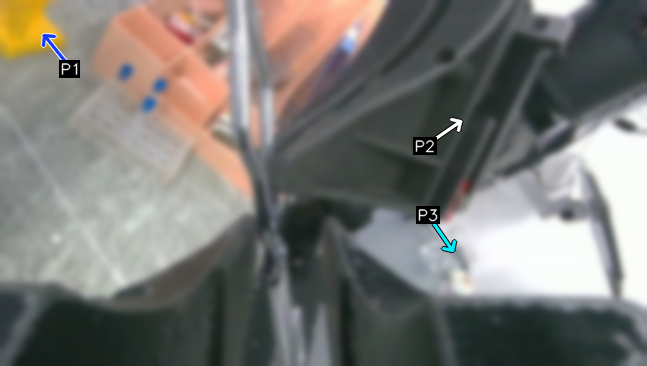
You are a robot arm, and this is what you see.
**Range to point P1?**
around 45.0 cm

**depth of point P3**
around 98.1 cm

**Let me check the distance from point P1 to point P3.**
around 92.7 cm

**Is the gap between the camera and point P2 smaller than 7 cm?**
no

